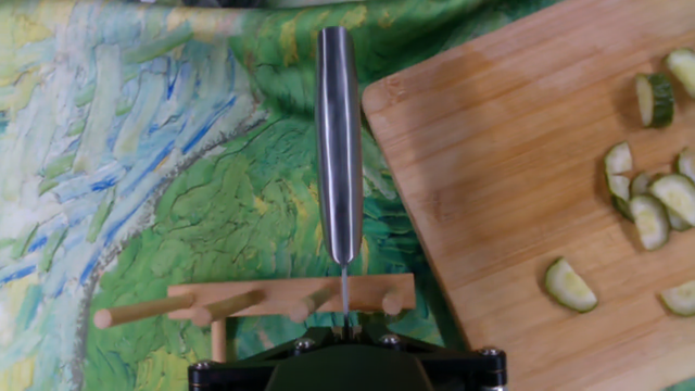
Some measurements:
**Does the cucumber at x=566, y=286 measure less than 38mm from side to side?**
yes

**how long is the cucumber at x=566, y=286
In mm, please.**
33

